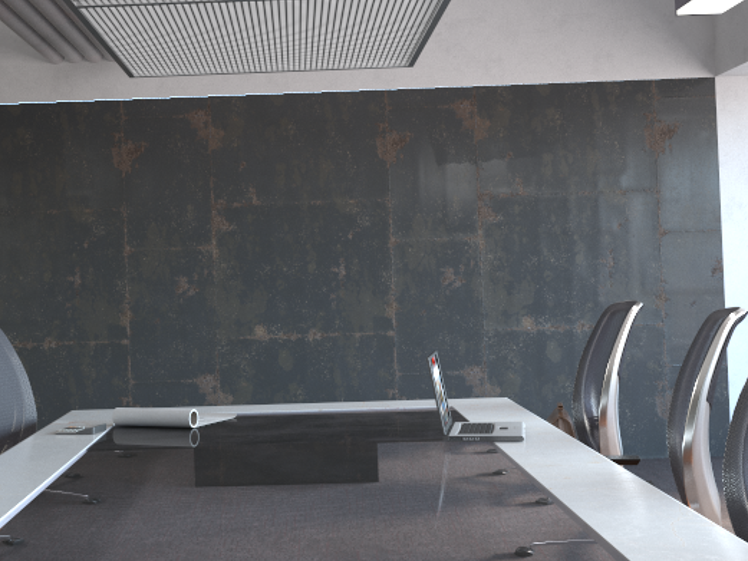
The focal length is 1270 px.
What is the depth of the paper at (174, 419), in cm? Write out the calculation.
Edge pixels: (112, 417), (234, 417)
Actual size ≈ 48.4 cm
Size in pixels = 234 − 112 = 122 px
Distance = focal length × actual size ÷ size in pixels = 1270 × 48.4 ÷ 122 = 503.8 cm
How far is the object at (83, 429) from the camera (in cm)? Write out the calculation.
Edge pixels: (55, 431), (109, 427)
Actual size ≈ 20.5 cm
Size in pixels = √((109 − 55)² + (431 − 427)²) = 54 px
Distance = focal length × actual size ÷ size in pixels = 1270 × 20.5 ÷ 54 = 482.1 cm
